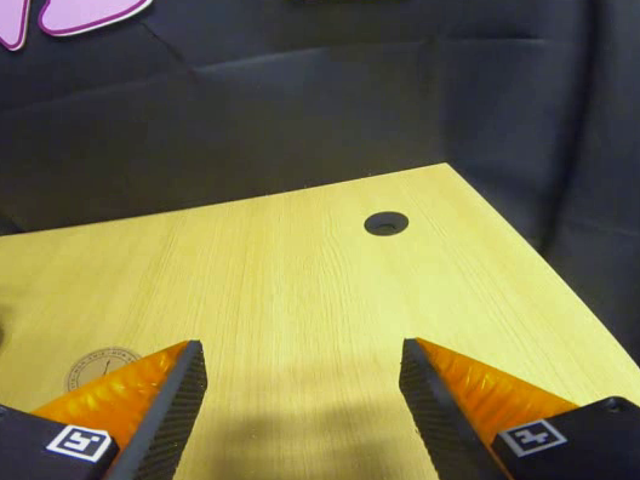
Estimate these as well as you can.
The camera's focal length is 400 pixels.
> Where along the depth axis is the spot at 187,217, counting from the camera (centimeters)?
About 53.9cm.
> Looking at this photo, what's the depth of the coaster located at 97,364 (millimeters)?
305mm, roughly.
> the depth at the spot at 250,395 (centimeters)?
Estimated at 27.5cm.
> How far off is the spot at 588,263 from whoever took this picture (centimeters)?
I'd estimate 48.3cm.
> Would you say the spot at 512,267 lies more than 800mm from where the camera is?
Nope
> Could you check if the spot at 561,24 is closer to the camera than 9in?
Nope
